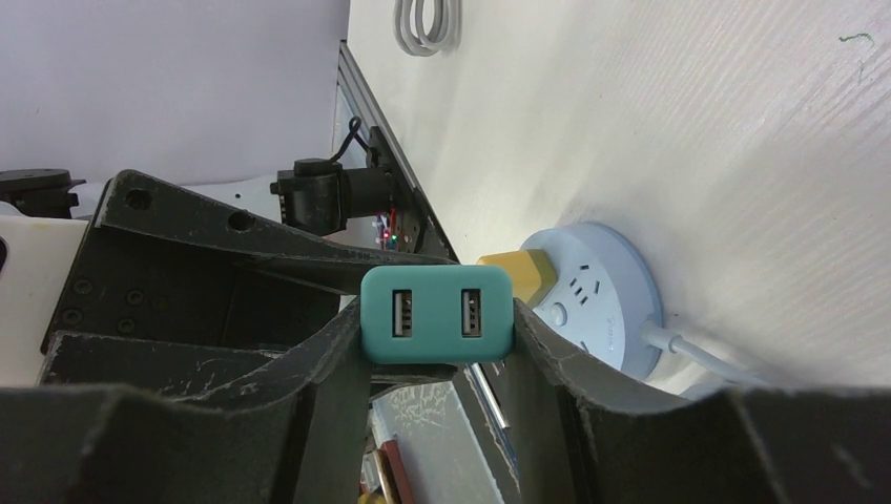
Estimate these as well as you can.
**Sorting objects by depth in ascending order, with depth measured from the camera, which comes last, the teal plug seen at (437, 309) or the yellow plug seen at (527, 267)?
(A) the yellow plug
(B) the teal plug**
(A) the yellow plug

**If the gripper always grabs whichever remaining object is closest to the camera, would it grab the yellow plug seen at (527, 267) later than the teal plug seen at (437, 309)?
(A) yes
(B) no**
(A) yes

